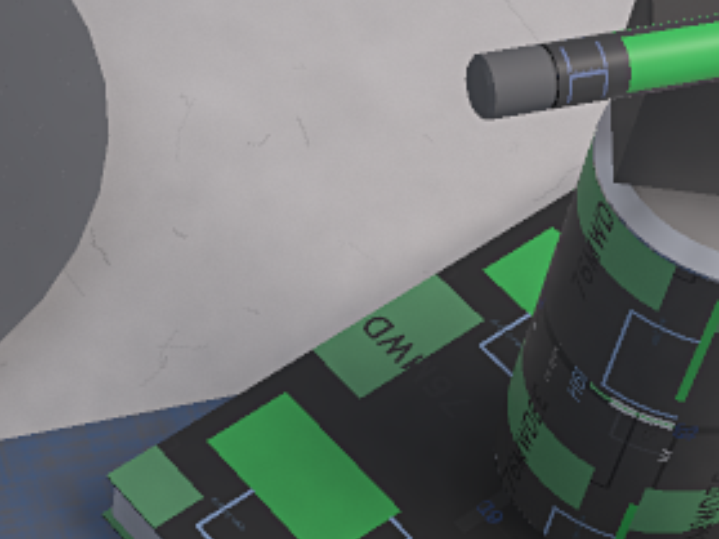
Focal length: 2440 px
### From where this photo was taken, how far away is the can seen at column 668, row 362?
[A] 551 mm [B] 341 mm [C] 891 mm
[A]

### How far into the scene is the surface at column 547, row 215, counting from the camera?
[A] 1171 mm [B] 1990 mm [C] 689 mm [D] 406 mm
[C]

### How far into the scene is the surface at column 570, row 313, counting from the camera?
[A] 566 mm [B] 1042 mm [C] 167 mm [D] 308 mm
[A]

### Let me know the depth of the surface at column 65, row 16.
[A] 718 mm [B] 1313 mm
[A]

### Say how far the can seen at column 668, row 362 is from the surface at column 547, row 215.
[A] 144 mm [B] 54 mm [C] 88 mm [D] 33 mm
[A]

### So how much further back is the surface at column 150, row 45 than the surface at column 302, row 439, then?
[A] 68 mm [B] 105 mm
[B]

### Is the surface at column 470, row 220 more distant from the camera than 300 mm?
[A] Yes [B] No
[A]

